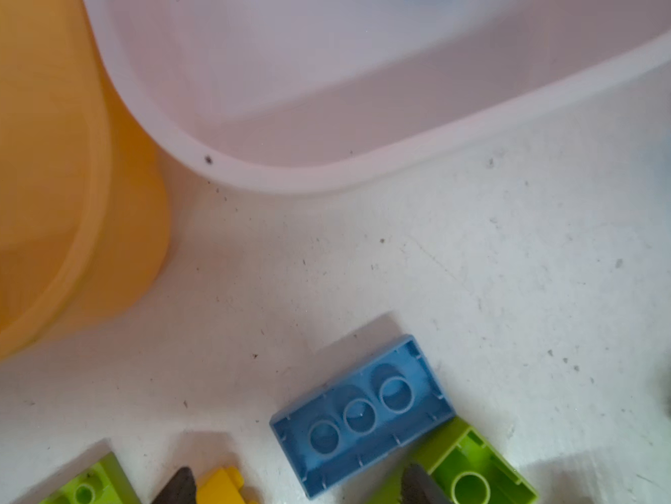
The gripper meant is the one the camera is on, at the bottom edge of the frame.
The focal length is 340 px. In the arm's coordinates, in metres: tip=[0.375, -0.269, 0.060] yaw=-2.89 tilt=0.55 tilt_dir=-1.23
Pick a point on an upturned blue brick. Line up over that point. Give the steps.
Upturned blue brick: at (359, 416)
Spot straight below the gripper: (296, 440)
Offset right in the image: about 0.025 m
Offset up in the image: about 0.009 m
Image right, in the arm's axes = (cos(yaw), sin(yaw)) = (cos(-2.89), sin(-2.89)) = (-0.969, -0.249)
Image up, in the arm's axes = (-sin(yaw), cos(yaw)) = (0.249, -0.969)
Move = offset right * image right + offset up * image up = 0.025 * (-0.969, -0.249) + 0.009 * (0.249, -0.969) = (-0.022, -0.015) m
New position = tip + move = (0.375, -0.269) + (-0.022, -0.015) = (0.353, -0.284) m
Length of the move = sqrt((-0.022)^2 + (-0.015)^2) = 0.027 m
Lined up before the move (within 0.02 m)? 0.027 >= 0.02, so no
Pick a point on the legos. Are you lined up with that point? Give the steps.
Legos: at (473, 487)
Spot straight below the gripper: (296, 440)
Offset right in the image: about 0.062 m
Offset up in the image: about -0.010 m
Image right, in the arm's axes = (cos(yaw), sin(yaw)) = (cos(-2.89), sin(-2.89)) = (-0.969, -0.249)
Image up, in the arm's axes = (-sin(yaw), cos(yaw)) = (0.249, -0.969)
Move = offset right * image right + offset up * image up = 0.062 * (-0.969, -0.249) + (-0.010) * (0.249, -0.969) = (-0.063, -0.006) m
New position = tip + move = (0.375, -0.269) + (-0.063, -0.006) = (0.312, -0.275) m
Length of the move = sqrt((-0.063)^2 + (-0.006)^2) = 0.063 m
Lined up (within 0.02 m)? 0.063 >= 0.02, so no
